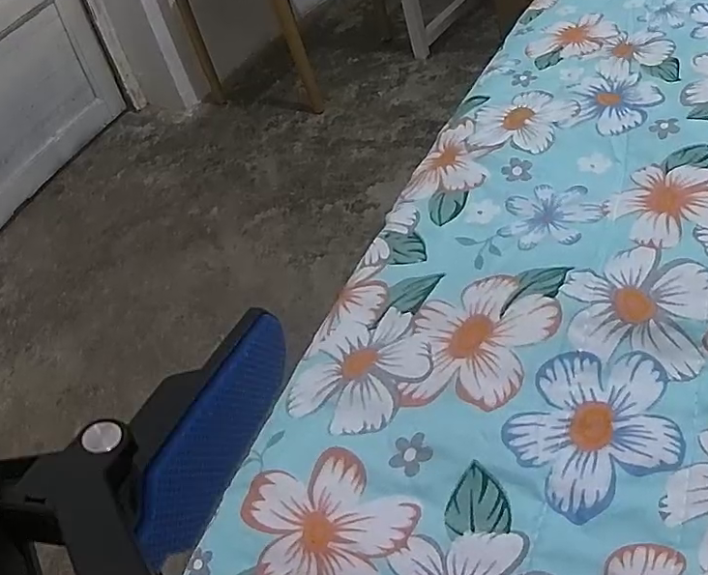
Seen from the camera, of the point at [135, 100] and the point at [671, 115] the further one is the point at [135, 100].
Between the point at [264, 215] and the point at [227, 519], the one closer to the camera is the point at [227, 519].
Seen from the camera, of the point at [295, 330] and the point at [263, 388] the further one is the point at [295, 330].
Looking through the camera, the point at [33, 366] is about 43.0 inches away.
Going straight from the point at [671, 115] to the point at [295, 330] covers 29.0 inches.
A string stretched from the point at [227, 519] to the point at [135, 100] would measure 63.4 inches.
